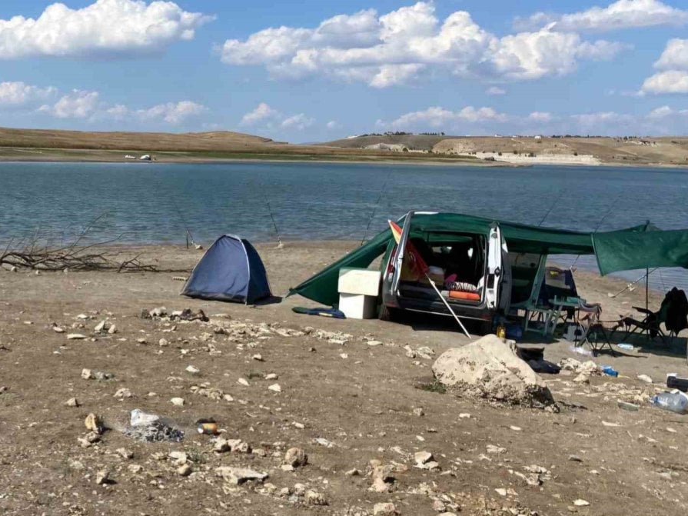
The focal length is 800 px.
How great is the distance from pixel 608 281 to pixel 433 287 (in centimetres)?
929

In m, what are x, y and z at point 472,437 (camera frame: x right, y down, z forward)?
(1.21, 1.70, 7.59)

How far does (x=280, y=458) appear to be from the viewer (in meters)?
6.56

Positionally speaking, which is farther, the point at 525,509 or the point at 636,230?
the point at 636,230

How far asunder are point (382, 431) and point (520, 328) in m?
7.12

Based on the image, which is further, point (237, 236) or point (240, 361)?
point (237, 236)

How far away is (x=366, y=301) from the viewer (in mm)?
14311

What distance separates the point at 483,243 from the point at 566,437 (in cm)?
775

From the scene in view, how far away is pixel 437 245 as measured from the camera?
16119 mm

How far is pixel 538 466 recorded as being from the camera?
7002mm

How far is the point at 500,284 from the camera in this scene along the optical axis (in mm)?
13616

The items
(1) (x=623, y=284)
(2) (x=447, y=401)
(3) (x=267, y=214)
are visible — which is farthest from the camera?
(3) (x=267, y=214)

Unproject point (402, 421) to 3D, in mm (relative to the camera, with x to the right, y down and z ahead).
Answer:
(571, 1593, 7861)

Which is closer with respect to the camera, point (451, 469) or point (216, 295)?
point (451, 469)

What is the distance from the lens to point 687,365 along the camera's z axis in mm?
12872

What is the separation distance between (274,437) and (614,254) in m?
8.41

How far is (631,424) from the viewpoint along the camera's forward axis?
8.80 meters

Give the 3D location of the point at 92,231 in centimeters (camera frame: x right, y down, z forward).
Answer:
(-883, -95, 2831)

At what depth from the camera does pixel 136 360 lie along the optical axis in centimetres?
906

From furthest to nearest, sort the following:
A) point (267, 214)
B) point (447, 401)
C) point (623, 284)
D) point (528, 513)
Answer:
point (267, 214) → point (623, 284) → point (447, 401) → point (528, 513)

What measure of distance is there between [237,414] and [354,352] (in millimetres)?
3543

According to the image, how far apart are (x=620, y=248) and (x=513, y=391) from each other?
222 inches

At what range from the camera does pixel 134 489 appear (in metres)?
5.80
